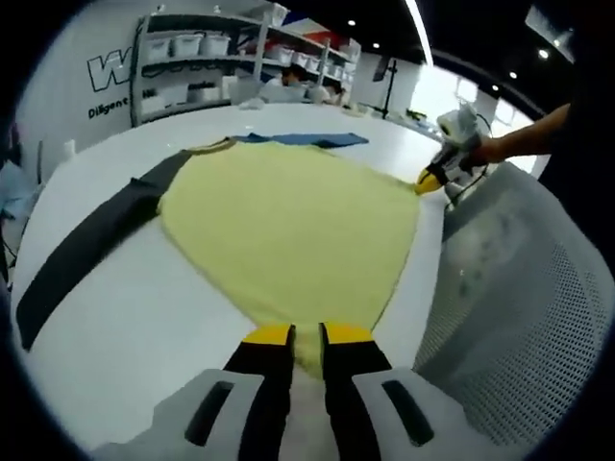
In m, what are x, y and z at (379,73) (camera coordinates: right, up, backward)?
(0.742, 1.714, -1.664)

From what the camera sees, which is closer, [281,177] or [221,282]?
[221,282]

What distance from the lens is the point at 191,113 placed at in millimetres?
774

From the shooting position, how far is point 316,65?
2.69 metres

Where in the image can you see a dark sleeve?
[86,250]

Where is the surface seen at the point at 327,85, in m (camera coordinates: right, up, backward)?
(0.209, 1.902, -2.214)

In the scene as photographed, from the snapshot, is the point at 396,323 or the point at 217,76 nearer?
the point at 396,323

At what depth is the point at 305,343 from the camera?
0.12 meters

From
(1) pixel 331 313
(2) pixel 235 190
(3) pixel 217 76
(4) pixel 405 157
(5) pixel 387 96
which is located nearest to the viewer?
(1) pixel 331 313

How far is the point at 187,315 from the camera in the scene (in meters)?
0.12

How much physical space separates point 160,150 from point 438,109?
5.85 meters

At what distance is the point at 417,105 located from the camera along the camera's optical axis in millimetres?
4054

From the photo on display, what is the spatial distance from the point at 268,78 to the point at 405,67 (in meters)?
3.77

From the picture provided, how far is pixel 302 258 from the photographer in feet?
0.61

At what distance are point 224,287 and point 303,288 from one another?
2.50 inches

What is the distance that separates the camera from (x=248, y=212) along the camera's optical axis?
0.22 metres

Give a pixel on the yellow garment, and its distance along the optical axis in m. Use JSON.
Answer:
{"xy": [288, 230], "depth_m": 0.211}

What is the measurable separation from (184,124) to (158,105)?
146.2 centimetres

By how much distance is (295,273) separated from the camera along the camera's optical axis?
0.17 meters
